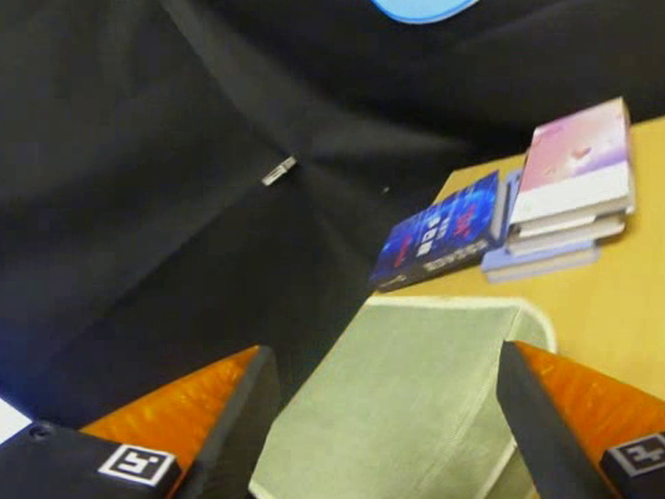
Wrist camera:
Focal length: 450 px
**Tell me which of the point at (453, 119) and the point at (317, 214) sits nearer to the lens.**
the point at (453, 119)

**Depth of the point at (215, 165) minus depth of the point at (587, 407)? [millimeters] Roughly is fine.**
approx. 1020mm

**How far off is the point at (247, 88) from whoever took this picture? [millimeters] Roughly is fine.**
approx. 1130mm

